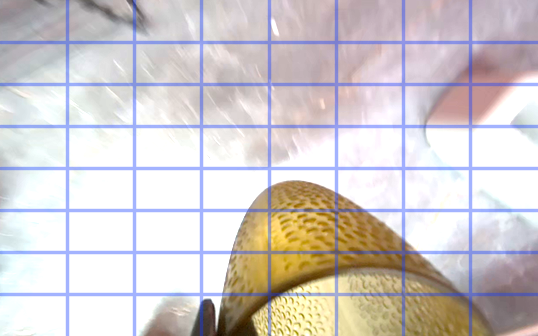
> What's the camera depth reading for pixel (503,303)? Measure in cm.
27.2 cm
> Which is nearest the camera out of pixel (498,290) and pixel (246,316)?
pixel (246,316)
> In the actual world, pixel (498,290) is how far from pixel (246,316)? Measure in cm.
27.4 cm
